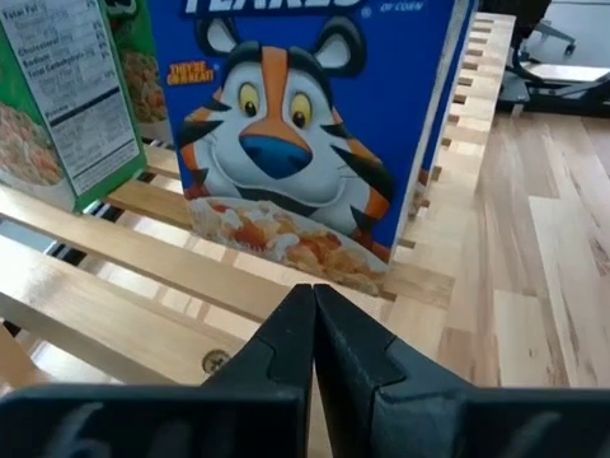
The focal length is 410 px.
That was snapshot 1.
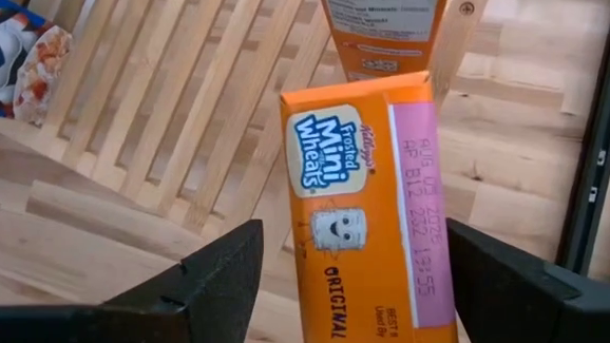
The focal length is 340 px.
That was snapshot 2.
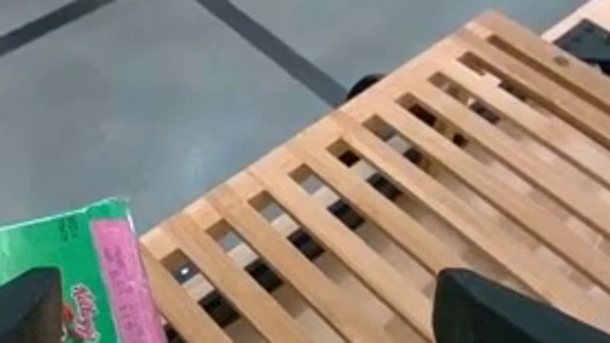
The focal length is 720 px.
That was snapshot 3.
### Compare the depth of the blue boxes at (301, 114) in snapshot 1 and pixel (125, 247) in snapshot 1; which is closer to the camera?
The blue boxes at (301, 114) in snapshot 1.

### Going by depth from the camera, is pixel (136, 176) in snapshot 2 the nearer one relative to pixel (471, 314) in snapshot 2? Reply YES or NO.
NO

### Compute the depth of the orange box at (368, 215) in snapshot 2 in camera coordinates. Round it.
About 9 cm.

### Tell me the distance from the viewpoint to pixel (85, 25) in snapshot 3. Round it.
Approximately 193 cm.

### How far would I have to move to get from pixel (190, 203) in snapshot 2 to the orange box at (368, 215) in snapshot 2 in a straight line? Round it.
roughly 17 cm

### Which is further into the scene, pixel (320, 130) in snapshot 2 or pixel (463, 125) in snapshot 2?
That would be pixel (463, 125) in snapshot 2.

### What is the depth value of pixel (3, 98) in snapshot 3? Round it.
About 173 cm.

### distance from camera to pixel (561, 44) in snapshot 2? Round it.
Roughly 34 cm.

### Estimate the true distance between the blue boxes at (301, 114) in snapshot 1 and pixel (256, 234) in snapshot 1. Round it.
Approximately 5 cm.

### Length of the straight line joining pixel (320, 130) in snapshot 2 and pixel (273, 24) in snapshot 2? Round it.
Best guess: 17 cm.

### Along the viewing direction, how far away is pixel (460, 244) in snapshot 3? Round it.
About 36 cm from the camera.

